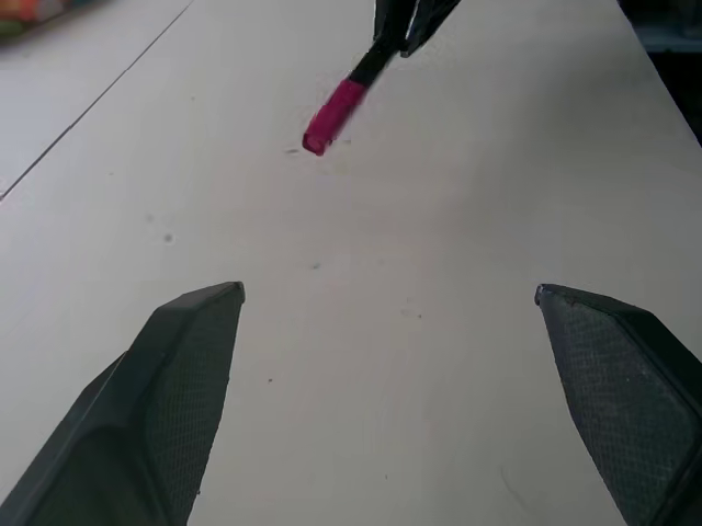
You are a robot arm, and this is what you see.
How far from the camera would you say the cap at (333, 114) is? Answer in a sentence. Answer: Seen from the camera, the cap at (333, 114) lies at a depth of 16.7 cm.
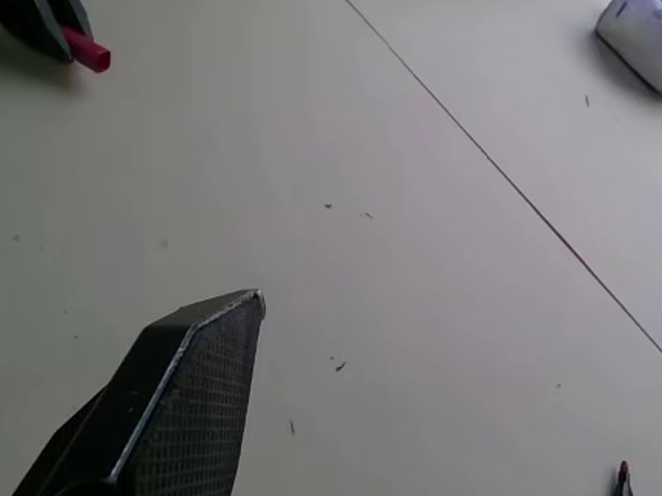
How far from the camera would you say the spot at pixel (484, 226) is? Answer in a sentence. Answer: Seen from the camera, the spot at pixel (484, 226) lies at a depth of 28.3 cm.
